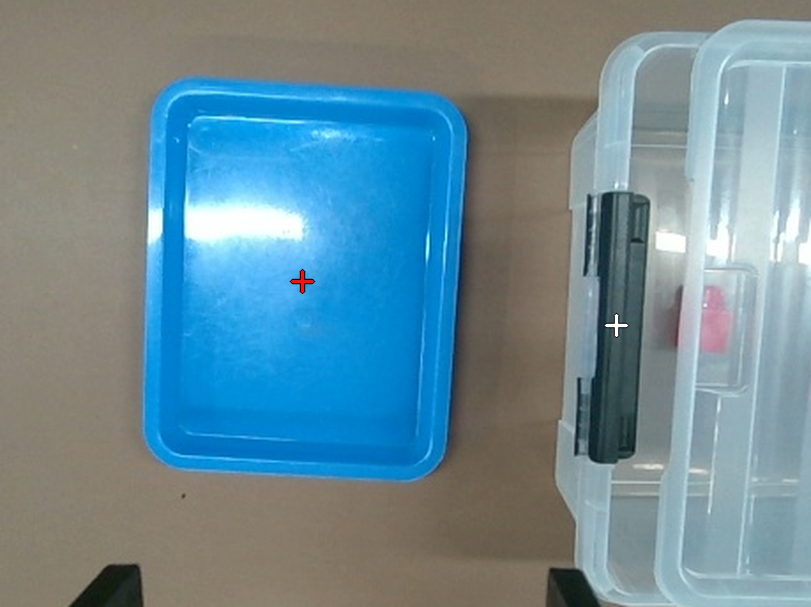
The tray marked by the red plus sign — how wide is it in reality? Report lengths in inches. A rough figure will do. 10 inches
